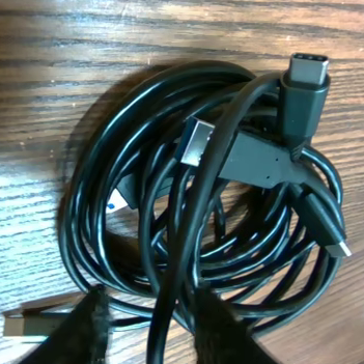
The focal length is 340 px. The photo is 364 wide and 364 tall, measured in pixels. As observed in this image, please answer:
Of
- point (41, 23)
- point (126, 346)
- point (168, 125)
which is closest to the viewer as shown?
point (41, 23)

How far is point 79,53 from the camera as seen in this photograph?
3.80 inches

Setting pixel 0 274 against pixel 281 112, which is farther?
pixel 0 274

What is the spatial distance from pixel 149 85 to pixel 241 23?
0.131 feet

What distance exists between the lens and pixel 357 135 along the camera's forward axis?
17.2 cm

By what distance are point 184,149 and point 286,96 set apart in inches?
1.13

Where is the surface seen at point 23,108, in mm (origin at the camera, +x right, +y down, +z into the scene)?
(-47, -22, 96)

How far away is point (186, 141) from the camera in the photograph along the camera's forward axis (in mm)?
90

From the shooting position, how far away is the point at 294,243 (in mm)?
148

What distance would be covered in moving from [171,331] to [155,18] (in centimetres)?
15.3

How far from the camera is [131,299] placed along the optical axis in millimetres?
151

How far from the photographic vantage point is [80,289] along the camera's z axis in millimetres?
139

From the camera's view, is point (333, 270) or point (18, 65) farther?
point (333, 270)

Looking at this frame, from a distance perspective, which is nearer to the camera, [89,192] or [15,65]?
[15,65]

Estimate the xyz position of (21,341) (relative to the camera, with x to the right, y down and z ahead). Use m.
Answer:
(-0.067, 0.067, 0.135)

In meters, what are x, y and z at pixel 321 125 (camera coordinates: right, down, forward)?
(0.062, -0.026, 0.157)

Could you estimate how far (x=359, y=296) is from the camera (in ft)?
0.879

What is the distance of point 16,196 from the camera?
0.107m

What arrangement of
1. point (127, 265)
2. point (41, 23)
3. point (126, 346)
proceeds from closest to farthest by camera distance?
point (41, 23), point (127, 265), point (126, 346)

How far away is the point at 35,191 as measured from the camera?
4.32 inches

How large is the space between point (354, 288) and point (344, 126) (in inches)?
5.90

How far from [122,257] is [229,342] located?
0.079 metres

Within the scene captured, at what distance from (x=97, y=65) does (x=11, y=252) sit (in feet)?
0.236
